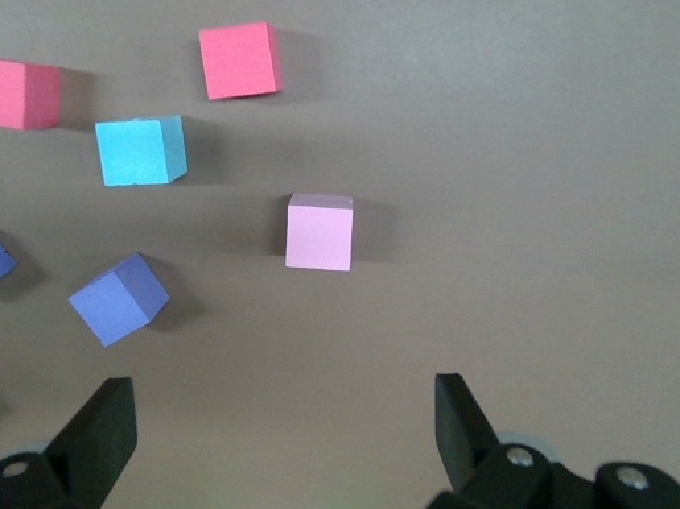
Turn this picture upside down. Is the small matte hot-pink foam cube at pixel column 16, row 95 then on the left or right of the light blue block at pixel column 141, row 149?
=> right
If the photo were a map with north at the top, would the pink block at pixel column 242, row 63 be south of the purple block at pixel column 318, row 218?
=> no
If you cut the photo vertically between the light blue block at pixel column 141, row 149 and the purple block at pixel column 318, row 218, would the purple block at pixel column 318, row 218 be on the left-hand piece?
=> no
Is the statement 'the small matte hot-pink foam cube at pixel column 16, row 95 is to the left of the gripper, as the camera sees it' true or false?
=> true
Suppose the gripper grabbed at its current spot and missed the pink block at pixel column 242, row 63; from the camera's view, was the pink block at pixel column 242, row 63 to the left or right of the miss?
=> left
